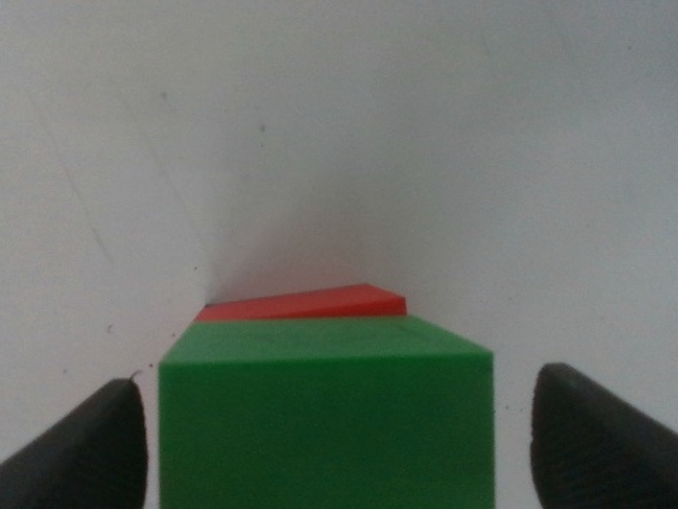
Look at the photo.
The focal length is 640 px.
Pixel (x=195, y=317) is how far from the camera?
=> Approximately 189mm
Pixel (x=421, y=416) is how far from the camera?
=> Approximately 104mm
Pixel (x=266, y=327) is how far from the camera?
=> Approximately 148mm
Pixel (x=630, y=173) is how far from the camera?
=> Approximately 209mm
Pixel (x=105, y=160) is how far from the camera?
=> Approximately 184mm
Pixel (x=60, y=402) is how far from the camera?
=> Approximately 185mm
